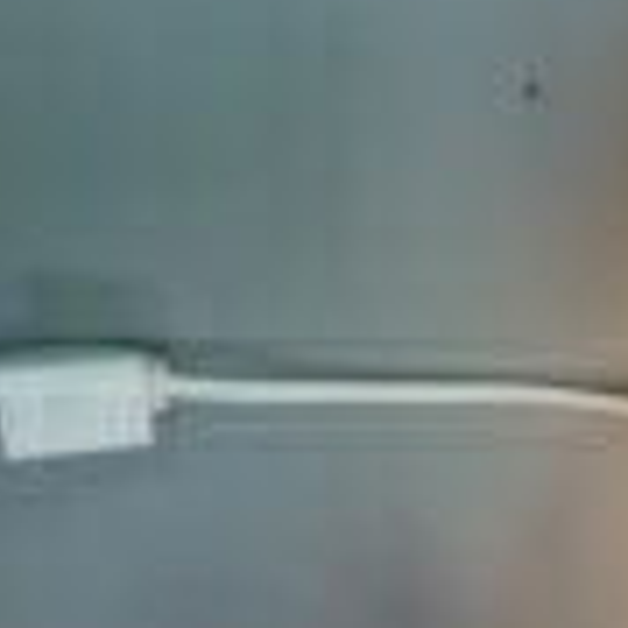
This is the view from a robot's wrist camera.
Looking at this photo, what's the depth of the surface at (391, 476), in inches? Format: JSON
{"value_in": 14.0}
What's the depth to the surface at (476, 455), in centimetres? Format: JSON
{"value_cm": 35.2}
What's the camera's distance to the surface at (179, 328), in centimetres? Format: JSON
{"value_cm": 33.8}
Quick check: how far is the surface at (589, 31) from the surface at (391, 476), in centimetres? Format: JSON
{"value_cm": 15.2}
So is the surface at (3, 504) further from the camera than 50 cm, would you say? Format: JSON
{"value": false}
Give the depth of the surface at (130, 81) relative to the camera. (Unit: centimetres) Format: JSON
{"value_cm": 31.5}
